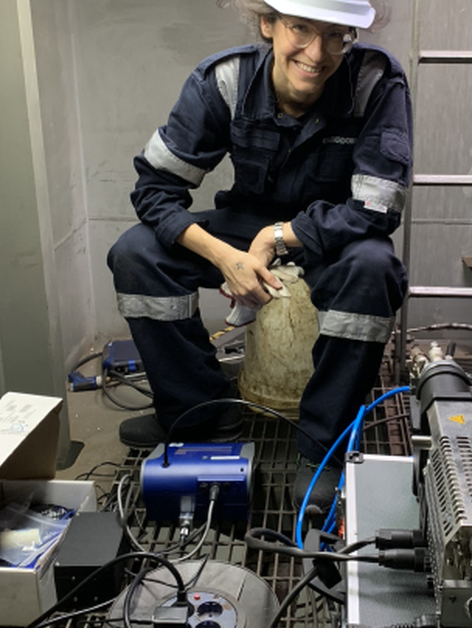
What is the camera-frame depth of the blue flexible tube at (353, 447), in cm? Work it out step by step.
Edges: (388, 389), (301, 548)
True span parallel to the image plane ≈ 41.1 cm
Apparent span = √((388 - 301)² + (548 - 389)²) = 181 px
Focal length ≈ 750 px
Distance = focal length × true span / apparent span = 750 × 41.1 / 181 = 170.3 cm
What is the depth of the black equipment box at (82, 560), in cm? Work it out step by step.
Edges: (90, 512), (90, 606)
True span parallel to the image plane ≈ 18.8 cm
Apparent span = 606 - 512 = 94 px
Distance = focal length × true span / apparent span = 750 × 18.8 / 94 = 150.0 cm
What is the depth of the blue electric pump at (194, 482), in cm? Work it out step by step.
Edges: (140, 483), (253, 483)
True span parallel to the image plane ≈ 25.9 cm
Apparent span = 253 - 140 = 113 px
Distance = focal length × true span / apparent span = 750 × 25.9 / 113 = 171.9 cm
